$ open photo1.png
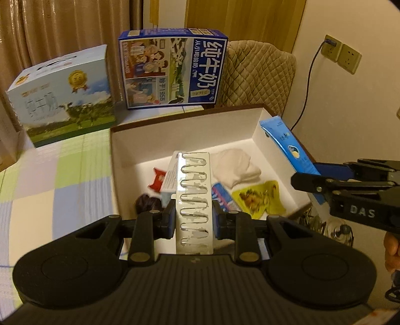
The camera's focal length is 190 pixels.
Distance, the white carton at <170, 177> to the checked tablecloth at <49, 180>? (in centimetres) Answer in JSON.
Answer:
{"answer_cm": 30.7}
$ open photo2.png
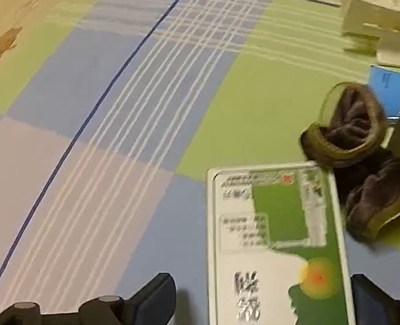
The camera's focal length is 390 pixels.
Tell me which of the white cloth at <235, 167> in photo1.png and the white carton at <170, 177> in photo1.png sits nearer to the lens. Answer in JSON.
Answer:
{"answer": "white carton"}
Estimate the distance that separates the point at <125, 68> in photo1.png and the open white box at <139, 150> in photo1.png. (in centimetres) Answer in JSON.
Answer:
{"answer_cm": 23.0}
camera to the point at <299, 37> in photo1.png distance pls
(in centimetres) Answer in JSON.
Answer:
{"answer_cm": 58.4}
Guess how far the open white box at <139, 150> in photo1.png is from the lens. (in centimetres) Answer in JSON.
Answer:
{"answer_cm": 37.2}
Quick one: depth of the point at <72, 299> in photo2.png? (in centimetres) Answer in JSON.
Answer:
{"answer_cm": 18.4}
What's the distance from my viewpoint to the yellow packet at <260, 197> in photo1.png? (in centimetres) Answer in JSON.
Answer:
{"answer_cm": 35.8}
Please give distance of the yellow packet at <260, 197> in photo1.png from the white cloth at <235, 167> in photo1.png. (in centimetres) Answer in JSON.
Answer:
{"answer_cm": 8.1}
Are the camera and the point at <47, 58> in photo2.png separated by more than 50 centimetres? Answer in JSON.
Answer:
{"answer": false}
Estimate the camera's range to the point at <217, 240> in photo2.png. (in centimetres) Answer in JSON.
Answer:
{"answer_cm": 15.2}
